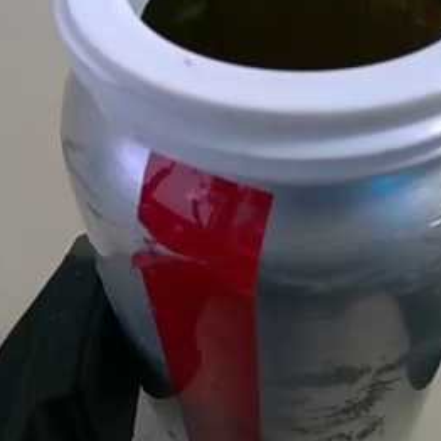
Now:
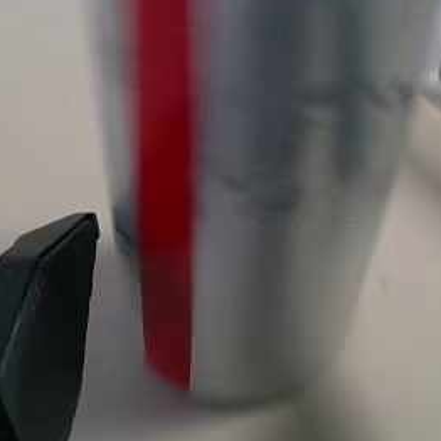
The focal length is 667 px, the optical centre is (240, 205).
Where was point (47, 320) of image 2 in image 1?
on the gripper
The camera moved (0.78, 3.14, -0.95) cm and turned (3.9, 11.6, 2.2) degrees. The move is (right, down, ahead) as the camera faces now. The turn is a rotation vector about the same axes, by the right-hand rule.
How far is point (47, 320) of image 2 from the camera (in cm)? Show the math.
Same point in image 1: it moves with the camera, so can't triangulate
Estimated depth ≈ 9.6 cm
